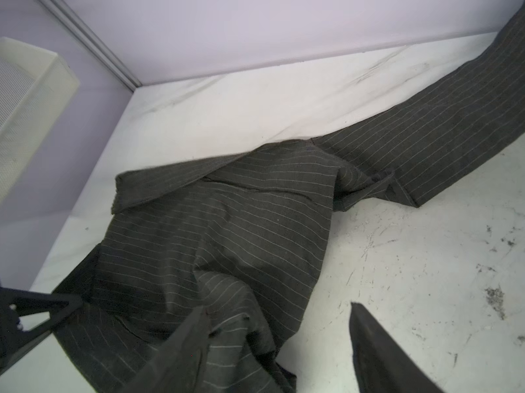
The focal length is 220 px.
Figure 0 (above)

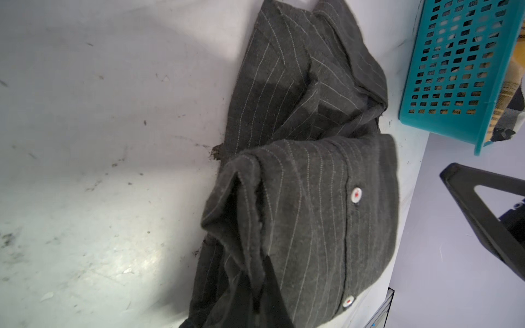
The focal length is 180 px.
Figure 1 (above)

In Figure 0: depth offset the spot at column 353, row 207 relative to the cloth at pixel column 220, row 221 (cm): -7.1
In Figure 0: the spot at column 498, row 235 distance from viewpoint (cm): 23.1
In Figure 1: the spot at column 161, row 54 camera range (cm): 10.2
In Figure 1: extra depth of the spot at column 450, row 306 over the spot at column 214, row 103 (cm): 38.9
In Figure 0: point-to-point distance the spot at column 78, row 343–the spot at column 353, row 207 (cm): 36.4
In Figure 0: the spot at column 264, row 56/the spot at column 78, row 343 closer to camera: spot at column 78, row 343
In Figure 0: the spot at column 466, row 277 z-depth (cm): 22.9
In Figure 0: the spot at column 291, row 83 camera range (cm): 43.9
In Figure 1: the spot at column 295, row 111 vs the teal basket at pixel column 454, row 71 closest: spot at column 295, row 111
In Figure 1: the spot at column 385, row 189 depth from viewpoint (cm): 17.2
